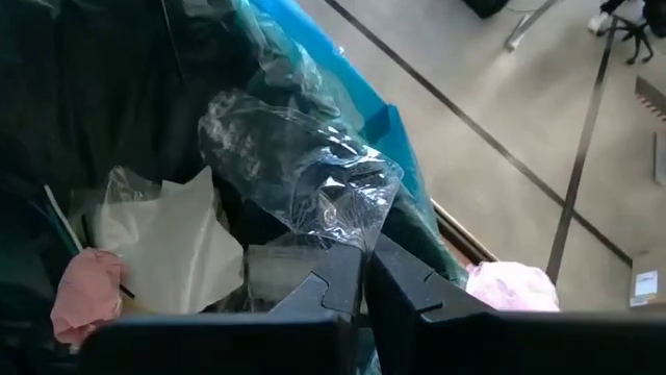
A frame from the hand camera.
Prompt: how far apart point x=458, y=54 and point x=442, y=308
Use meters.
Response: Approximately 2.65 m

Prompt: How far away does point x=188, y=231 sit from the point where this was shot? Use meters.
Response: Approximately 0.23 m

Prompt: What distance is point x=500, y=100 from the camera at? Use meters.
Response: Approximately 2.32 m

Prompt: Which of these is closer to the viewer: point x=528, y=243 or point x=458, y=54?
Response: Point x=528, y=243

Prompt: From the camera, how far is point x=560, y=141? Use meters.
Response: Approximately 2.39 m

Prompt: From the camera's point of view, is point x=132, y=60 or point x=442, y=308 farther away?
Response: Point x=132, y=60

